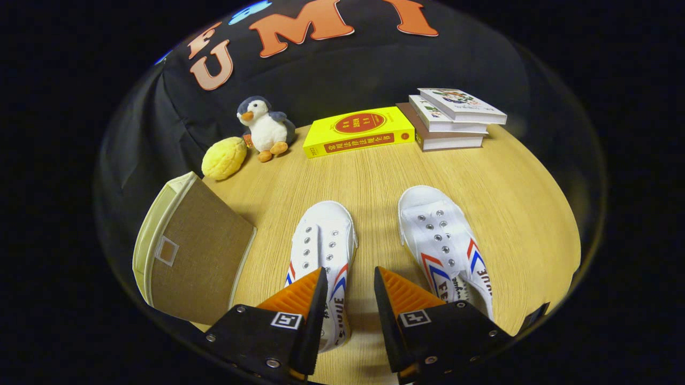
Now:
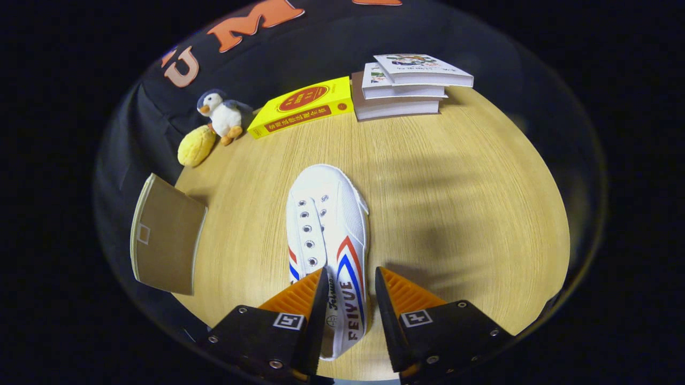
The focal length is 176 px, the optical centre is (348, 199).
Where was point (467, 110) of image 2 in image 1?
[499, 144]
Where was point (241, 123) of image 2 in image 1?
[286, 140]
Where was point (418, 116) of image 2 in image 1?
[468, 149]
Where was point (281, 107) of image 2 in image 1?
[338, 128]
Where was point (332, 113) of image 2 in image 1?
[395, 141]
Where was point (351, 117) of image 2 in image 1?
[414, 146]
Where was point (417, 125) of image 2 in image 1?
[471, 157]
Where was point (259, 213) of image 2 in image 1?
hidden
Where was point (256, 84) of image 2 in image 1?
[293, 103]
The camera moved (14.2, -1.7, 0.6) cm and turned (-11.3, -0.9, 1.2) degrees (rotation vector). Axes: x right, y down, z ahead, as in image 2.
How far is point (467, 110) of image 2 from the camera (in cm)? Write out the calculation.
Same point in image 1: (499, 144)
Lens distortion: too large to triangulate
Estimated depth: about 25.2 cm
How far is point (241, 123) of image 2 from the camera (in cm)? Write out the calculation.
Same point in image 1: (286, 140)
Lens distortion: too large to triangulate
Estimated depth: about 40.7 cm
